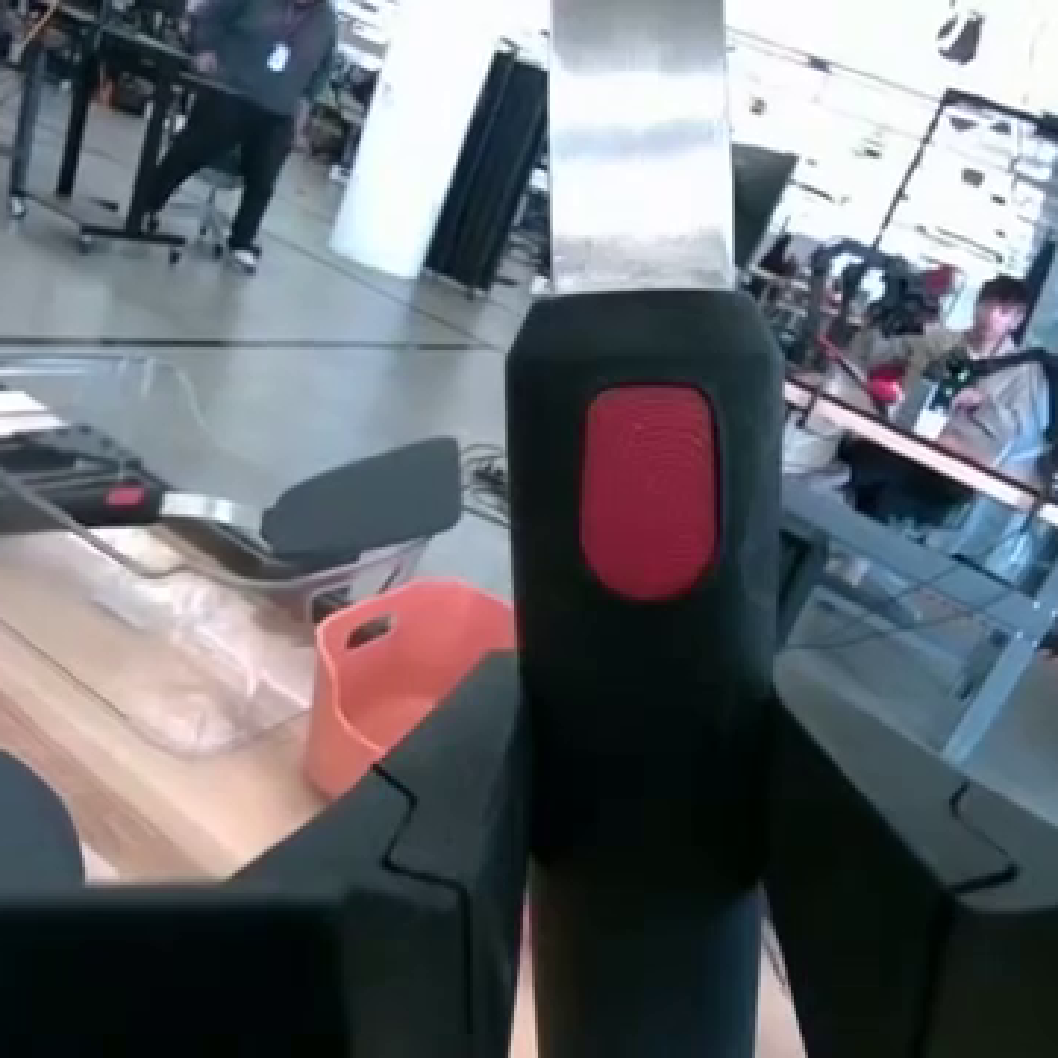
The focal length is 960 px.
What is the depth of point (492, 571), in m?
3.014
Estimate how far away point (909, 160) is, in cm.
366.4
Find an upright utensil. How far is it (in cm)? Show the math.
Location: (621, 442)
Opposite edges: (512, 529), (777, 529)
Span in pixels = 777 - 512 = 265 px
Real span ≈ 2.4 cm
Depth = focal length · real span / span in pixels = 960 · 2.4 / 265 = 8.7 cm
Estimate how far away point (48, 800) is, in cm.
36.1
